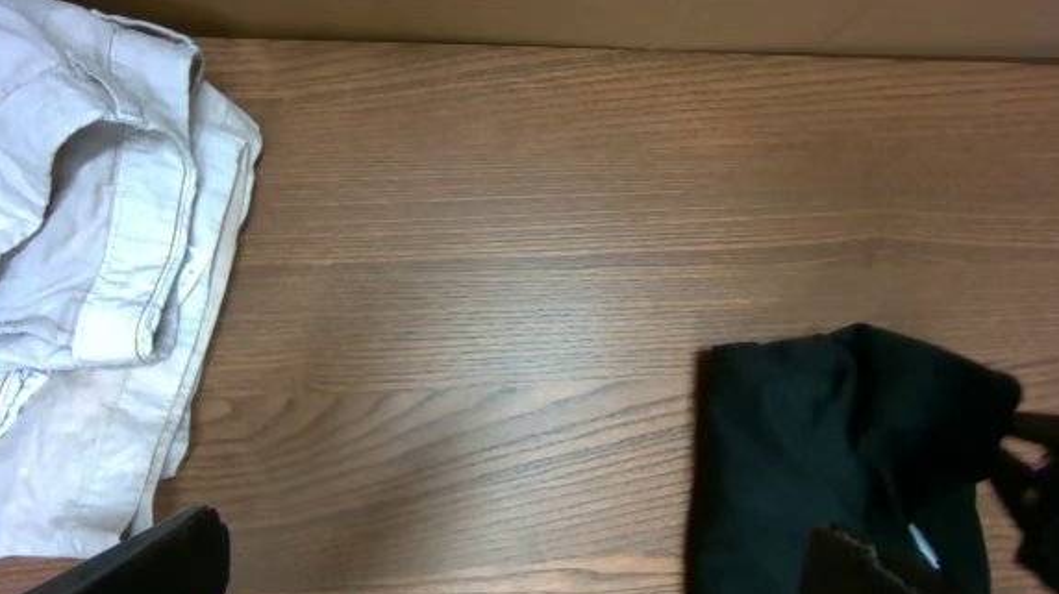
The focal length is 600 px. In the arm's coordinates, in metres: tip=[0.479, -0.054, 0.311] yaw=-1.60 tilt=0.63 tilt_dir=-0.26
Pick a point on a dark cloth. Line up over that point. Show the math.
Dark cloth: at (856, 420)
Spot straight below the gripper: (437, 450)
Error right in the picture ≈ 0.290 m
Error up in the picture ≈ 0.021 m
Picture right, in the arm's axes = (cos(yaw), sin(yaw)) = (cos(-1.60), sin(-1.60)) = (-0.029, -1.000)
Picture up, in the arm's axes = (-sin(yaw), cos(yaw)) = (1.000, -0.029)
Move = error right * picture right + error up * picture up = 0.290 * (-0.029, -1.000) + 0.021 * (1.000, -0.029) = (0.013, -0.291) m
New position = tip + move = (0.479, -0.054) + (0.013, -0.291) = (0.492, -0.345) m
Distance to move = sqrt(0.013^2 + (-0.291)^2) = 0.291 m
Lined up already (within 0.02 m)? 0.291 >= 0.02, so no
